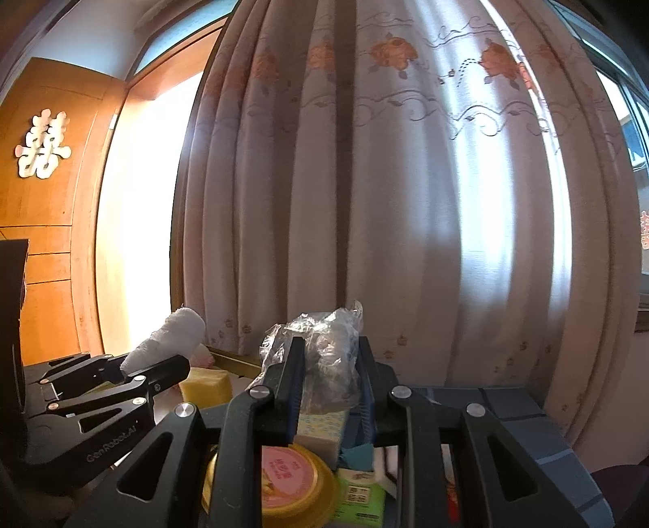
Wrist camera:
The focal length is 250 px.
- Which of the surface at column 410, row 311 and the white roll at column 170, row 341 is at the front, depth-wise?
1) the surface at column 410, row 311
2) the white roll at column 170, row 341
- 2
- Which of the surface at column 316, row 126 and the pink lid at column 283, row 475 is at the front, depth-wise?
1) the surface at column 316, row 126
2) the pink lid at column 283, row 475
- 2
- Which of the surface at column 154, row 370 and the surface at column 304, row 285 is at the front, depth-wise?
1) the surface at column 304, row 285
2) the surface at column 154, row 370
- 2
- Which of the surface at column 171, row 394 and the surface at column 395, row 121 is at the front, depth-wise?
1) the surface at column 395, row 121
2) the surface at column 171, row 394
- 2
- depth from camera for the surface at column 403, row 83
1) 70.3 cm
2) 32.1 cm
3) 14.6 cm
- 2
- Between the pink lid at column 283, row 475 and the white roll at column 170, row 341, how far is it?
1) 2.9 cm
2) 6.3 cm
3) 1.4 cm
4) 13.6 cm
- 4
